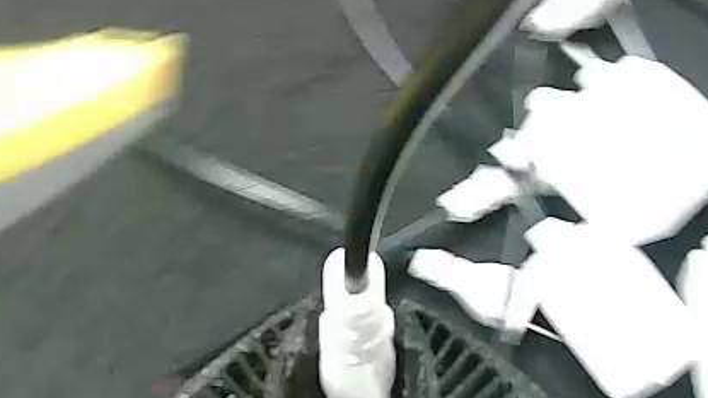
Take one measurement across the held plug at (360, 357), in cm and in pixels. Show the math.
True size ≈ 1.2 cm
Endpoints: (318, 357), (394, 357)
Apparent size = 394 - 318 = 76 px
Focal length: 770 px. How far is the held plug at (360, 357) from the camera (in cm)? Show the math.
Distance = focal length · true size / apparent size = 770 · 1.2 / 76 = 12.2 cm
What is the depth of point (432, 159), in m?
0.278
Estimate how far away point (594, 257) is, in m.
0.229
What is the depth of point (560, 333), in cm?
24.7
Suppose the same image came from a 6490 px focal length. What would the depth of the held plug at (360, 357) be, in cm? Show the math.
Distance = focal length · true size / apparent size = 6490 · 1.2 / 76 = 102.5 cm
